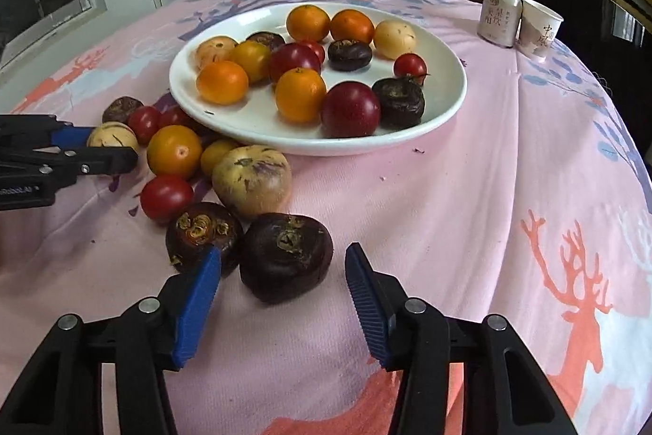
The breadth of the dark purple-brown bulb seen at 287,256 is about 4.4 centimetres.
